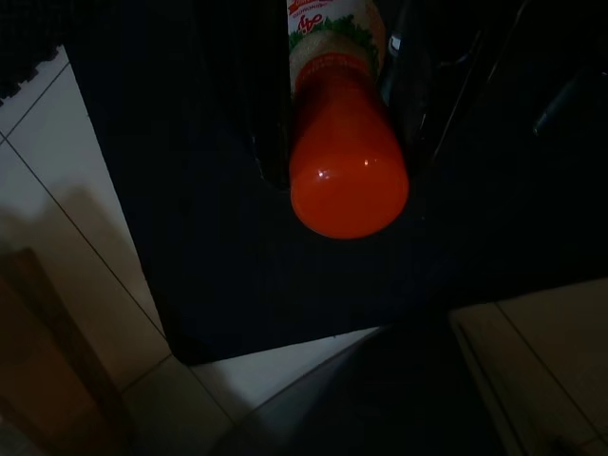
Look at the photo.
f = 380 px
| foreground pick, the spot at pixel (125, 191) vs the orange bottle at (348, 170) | The orange bottle at (348, 170) |
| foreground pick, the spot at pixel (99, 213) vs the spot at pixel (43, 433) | The spot at pixel (43, 433) |
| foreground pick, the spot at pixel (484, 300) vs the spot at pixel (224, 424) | The spot at pixel (484, 300) |
